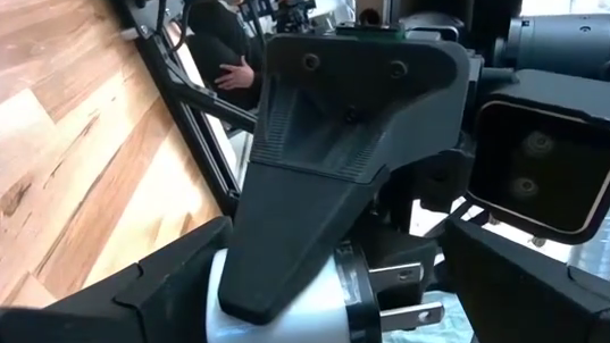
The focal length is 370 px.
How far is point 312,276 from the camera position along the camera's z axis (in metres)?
0.077

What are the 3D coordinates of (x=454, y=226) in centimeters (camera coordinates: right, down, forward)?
(4.0, 1.5, 9.8)

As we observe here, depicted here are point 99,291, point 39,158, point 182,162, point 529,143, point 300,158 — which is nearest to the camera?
point 99,291

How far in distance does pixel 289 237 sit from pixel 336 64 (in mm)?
49

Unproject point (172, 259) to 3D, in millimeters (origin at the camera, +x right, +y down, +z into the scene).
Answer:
(-27, 18, 76)

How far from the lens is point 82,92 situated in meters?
0.339

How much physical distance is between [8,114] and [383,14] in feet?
0.893

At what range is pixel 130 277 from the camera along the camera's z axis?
68mm

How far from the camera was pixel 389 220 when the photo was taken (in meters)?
0.142

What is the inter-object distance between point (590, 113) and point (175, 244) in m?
0.130

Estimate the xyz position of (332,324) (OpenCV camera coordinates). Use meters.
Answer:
(0.005, 0.030, 0.072)

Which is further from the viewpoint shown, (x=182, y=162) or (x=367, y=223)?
(x=182, y=162)

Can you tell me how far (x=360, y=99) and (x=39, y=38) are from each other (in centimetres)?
32.6

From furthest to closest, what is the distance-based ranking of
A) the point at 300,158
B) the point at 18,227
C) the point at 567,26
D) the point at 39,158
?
the point at 39,158
the point at 18,227
the point at 567,26
the point at 300,158

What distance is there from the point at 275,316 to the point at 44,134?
0.958 ft

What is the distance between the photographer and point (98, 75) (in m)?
0.373

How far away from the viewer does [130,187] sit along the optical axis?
0.377 m

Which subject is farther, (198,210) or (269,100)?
(198,210)

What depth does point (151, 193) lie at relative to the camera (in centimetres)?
41.7

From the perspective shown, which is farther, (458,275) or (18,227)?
(18,227)

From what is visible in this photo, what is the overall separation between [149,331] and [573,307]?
71 mm

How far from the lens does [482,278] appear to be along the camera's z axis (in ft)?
0.279

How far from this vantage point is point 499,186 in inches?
5.39
